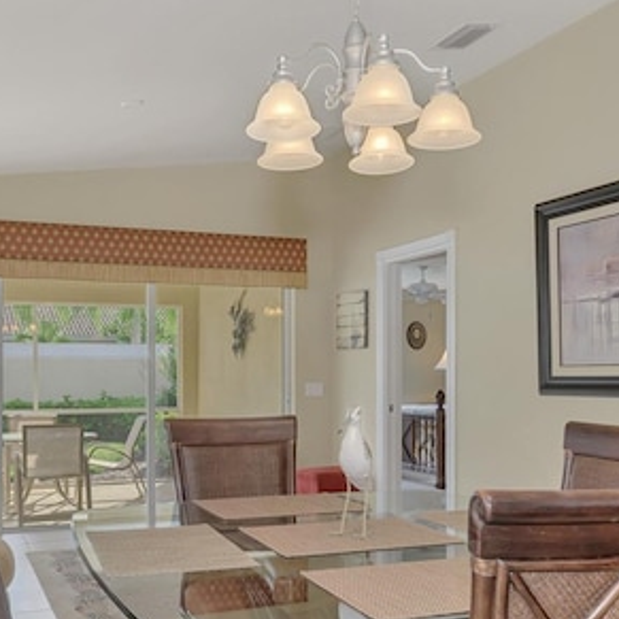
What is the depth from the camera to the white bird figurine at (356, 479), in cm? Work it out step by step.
Edges: (358, 406), (363, 536)
Actual span across the view ≈ 34.6 cm
Apparent span = √((363 - 358)² + (536 - 406)²) = 130 px
Focal length ≈ 800 px
Depth = focal length · actual span / apparent span = 800 · 34.6 / 130 = 212.9 cm
